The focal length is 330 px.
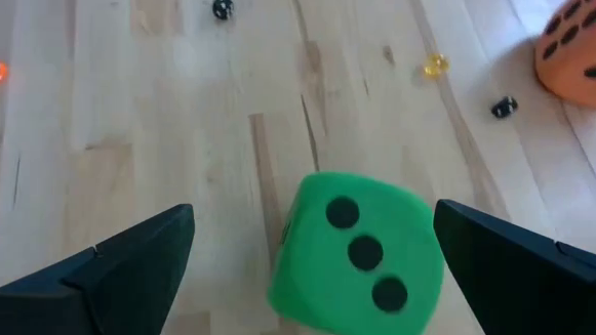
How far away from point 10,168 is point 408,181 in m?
0.289

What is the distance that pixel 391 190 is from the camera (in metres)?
0.173

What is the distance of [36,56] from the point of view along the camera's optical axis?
0.256 meters

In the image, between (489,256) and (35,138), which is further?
(35,138)

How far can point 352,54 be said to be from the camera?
28.9 cm

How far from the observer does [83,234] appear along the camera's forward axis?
0.726 feet

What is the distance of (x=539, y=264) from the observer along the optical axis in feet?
0.229

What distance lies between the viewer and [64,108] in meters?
0.246

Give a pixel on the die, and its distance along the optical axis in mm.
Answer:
[357, 258], 159 mm

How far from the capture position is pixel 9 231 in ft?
0.711

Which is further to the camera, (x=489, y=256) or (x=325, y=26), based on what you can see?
(x=325, y=26)

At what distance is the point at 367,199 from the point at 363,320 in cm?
5.6

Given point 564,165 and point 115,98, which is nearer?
point 115,98

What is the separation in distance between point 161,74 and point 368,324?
23.1cm

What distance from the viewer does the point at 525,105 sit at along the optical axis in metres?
0.294

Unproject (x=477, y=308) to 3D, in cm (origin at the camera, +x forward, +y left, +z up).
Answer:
(9.0, -4.8, -3.8)

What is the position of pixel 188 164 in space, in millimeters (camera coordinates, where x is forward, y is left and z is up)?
(244, 81, 2)

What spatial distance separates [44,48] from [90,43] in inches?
1.38
